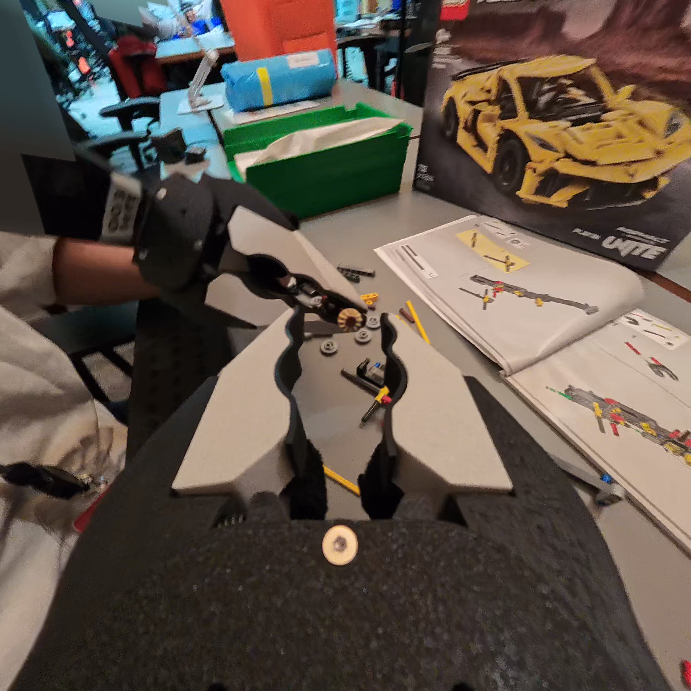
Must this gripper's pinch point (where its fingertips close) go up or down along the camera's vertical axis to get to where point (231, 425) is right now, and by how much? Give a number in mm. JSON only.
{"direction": "down", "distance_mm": 36}

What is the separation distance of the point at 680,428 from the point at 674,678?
168 millimetres

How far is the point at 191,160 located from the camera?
719 mm

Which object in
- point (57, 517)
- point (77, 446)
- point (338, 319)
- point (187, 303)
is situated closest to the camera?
point (338, 319)

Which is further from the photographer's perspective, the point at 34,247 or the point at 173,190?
the point at 34,247

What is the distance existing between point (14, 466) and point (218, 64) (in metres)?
2.812

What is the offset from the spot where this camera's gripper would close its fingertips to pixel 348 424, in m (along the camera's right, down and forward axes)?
(0.004, 0.088, 0.116)

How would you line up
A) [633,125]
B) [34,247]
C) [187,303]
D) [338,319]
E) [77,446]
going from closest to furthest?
[338,319]
[187,303]
[77,446]
[34,247]
[633,125]

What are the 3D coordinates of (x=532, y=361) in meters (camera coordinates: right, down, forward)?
(0.182, 0.016, 0.282)

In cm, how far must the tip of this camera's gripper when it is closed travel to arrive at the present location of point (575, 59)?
41.7

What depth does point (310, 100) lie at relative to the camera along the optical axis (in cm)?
102.7

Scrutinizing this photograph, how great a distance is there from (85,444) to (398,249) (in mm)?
422

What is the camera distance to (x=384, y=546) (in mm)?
49

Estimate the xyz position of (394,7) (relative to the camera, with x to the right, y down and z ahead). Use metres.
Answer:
(0.448, -3.077, 2.641)

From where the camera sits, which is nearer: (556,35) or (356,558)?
(356,558)

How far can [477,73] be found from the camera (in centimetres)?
38.4

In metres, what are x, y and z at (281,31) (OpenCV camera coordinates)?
(-0.220, -1.078, 0.994)

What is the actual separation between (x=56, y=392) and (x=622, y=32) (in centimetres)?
61.8

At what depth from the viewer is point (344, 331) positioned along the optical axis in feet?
0.584

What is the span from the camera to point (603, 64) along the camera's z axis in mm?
301

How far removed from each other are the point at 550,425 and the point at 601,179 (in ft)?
1.027

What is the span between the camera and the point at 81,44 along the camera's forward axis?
3.938m

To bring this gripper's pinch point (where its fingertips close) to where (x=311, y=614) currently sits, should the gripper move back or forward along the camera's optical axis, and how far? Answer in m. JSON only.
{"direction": "back", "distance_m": 0.110}

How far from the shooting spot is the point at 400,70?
2241mm

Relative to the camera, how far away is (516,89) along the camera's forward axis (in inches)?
14.27

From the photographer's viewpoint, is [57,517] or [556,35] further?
[556,35]

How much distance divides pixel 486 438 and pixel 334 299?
0.120m
